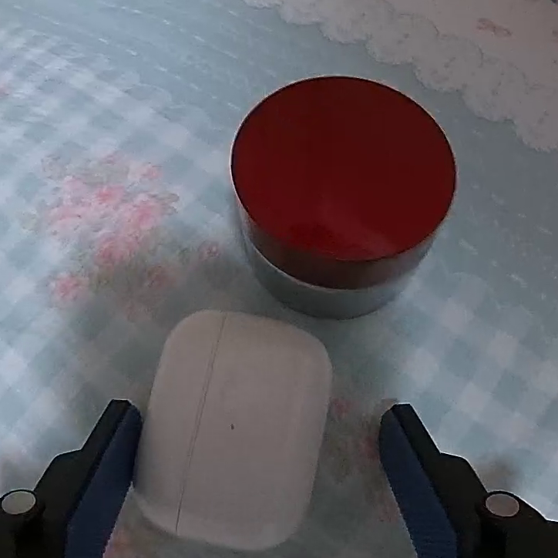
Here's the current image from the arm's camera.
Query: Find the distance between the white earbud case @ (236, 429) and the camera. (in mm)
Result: about 112 mm
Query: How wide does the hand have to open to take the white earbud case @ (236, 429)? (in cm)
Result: about 4.5 cm
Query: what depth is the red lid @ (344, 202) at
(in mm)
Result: about 110 mm
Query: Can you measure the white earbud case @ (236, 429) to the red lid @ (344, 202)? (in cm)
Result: about 6.0 cm
